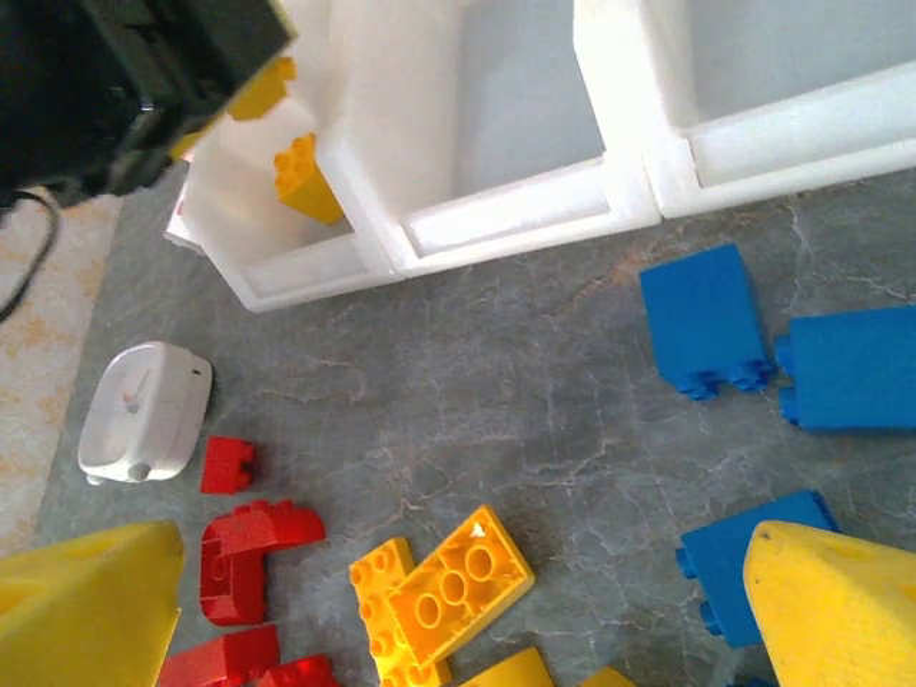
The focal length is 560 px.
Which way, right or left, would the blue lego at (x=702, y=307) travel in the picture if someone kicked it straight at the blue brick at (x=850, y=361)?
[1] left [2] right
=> 2
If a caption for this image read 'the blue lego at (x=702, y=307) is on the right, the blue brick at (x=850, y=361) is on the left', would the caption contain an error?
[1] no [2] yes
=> 2
